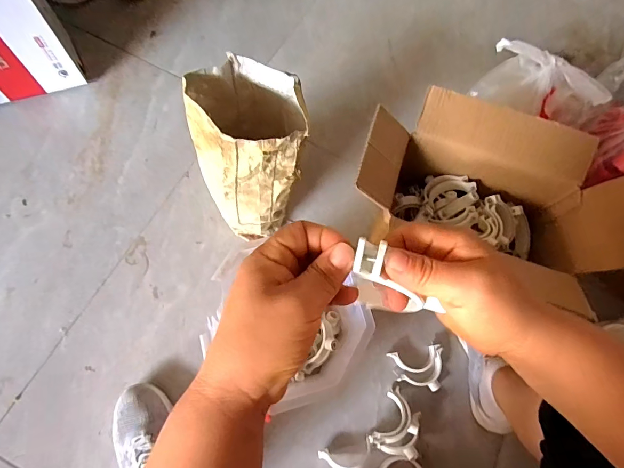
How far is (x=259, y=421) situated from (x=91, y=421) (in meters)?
0.617

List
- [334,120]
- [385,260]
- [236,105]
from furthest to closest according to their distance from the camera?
[334,120]
[236,105]
[385,260]

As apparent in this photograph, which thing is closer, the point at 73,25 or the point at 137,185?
the point at 137,185

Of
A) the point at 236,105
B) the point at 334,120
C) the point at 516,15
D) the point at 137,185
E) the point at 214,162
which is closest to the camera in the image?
the point at 214,162

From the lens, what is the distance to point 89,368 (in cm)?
69.0

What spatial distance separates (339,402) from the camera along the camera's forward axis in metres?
0.694

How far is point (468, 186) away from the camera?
74.1 centimetres

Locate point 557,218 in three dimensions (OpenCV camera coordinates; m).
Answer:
(0.466, -0.029, 0.715)

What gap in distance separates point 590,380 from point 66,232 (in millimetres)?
890

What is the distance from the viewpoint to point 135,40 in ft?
3.299

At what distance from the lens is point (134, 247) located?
2.563ft

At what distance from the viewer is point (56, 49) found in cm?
83.6

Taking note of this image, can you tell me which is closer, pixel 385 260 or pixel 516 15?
pixel 385 260

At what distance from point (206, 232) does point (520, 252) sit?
64.4 cm

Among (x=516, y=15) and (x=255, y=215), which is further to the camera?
(x=516, y=15)

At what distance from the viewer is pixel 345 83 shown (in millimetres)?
967

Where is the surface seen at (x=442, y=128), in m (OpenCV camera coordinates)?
(0.236, -0.190, 0.678)

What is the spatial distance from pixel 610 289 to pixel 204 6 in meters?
1.219

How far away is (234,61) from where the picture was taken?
23.19 inches

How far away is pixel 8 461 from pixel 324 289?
738 millimetres

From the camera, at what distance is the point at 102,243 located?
2.562ft

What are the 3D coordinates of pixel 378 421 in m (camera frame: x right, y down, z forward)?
(0.122, 0.343, 0.686)

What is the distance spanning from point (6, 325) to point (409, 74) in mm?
1055
